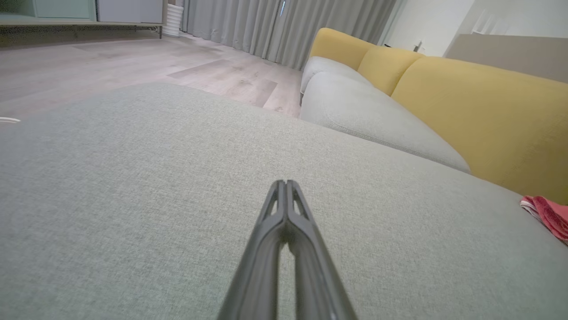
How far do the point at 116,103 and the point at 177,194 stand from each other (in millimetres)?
214

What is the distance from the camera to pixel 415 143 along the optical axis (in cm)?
68.4

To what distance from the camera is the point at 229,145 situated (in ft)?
0.94

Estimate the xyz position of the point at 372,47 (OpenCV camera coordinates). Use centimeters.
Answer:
(97.7, -135.3, 237.4)

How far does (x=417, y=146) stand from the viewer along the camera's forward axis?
68.0 cm

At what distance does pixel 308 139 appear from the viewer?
1.221ft

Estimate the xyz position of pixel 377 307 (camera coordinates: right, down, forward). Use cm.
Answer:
(7.4, 10.8, 16.7)

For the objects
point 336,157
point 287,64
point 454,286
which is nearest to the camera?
point 454,286

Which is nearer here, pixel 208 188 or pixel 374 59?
pixel 208 188

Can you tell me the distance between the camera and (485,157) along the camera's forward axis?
2.363ft

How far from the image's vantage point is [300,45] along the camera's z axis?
3.25m

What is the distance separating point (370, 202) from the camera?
0.27 meters

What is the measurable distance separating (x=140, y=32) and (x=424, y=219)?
316.4 cm

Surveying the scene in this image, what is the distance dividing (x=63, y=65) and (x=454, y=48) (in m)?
2.53

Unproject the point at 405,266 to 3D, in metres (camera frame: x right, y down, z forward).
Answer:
(0.118, 0.094, 0.207)

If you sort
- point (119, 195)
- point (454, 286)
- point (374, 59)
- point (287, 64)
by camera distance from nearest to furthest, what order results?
1. point (119, 195)
2. point (454, 286)
3. point (374, 59)
4. point (287, 64)

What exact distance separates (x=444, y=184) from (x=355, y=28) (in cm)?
346.5

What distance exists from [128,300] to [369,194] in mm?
262

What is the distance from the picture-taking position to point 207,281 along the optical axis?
0.483ft

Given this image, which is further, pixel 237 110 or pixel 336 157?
pixel 237 110

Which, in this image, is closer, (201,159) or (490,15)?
(201,159)

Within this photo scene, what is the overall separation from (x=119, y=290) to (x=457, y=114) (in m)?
1.19

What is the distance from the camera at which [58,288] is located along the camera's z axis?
0.12m
